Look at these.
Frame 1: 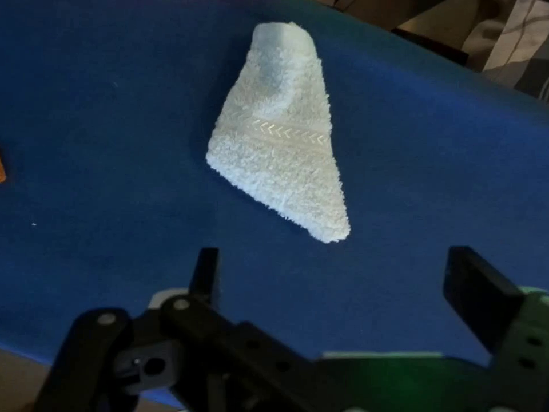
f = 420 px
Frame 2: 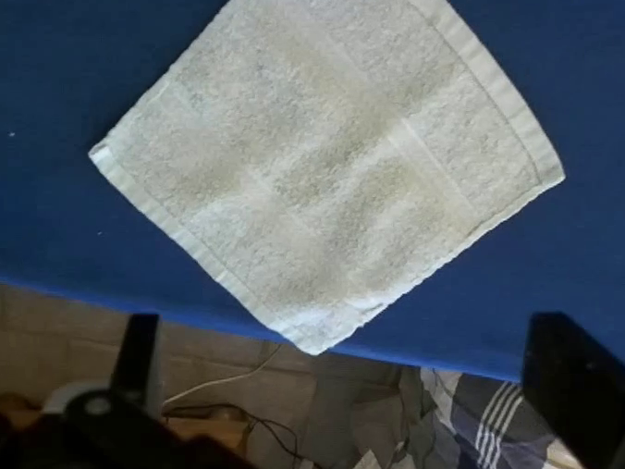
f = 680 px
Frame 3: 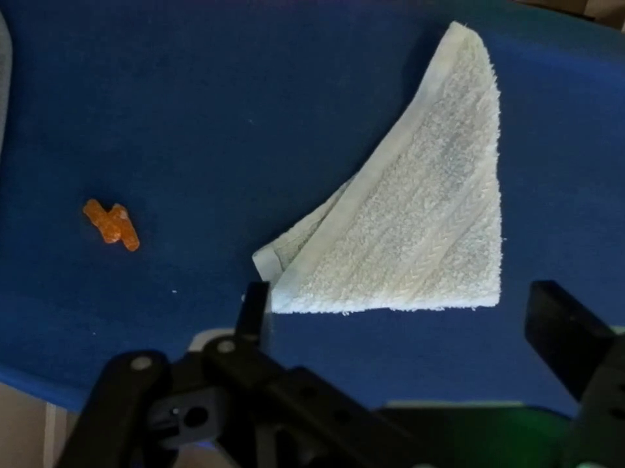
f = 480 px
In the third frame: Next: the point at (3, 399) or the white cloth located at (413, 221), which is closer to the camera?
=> Looking at the point at (3, 399) and the white cloth located at (413, 221), the camera sits closer to the white cloth located at (413, 221).
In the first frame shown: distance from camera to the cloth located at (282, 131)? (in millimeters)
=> The photo places the cloth located at (282, 131) at a depth of 313 mm.
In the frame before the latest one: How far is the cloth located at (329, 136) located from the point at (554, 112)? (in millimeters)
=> The 3D distance between the cloth located at (329, 136) and the point at (554, 112) comes to 148 mm.
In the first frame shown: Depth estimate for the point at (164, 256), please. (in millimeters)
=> The point at (164, 256) is at a depth of 328 mm.
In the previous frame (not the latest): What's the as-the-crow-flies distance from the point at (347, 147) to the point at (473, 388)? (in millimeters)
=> The 3D distance between the point at (347, 147) and the point at (473, 388) comes to 645 mm.
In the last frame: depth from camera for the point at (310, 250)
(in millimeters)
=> The estimated depth of the point at (310, 250) from the camera is 305 mm.
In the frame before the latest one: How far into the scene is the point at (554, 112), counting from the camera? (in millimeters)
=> The point at (554, 112) has a depth from the camera of 474 mm.
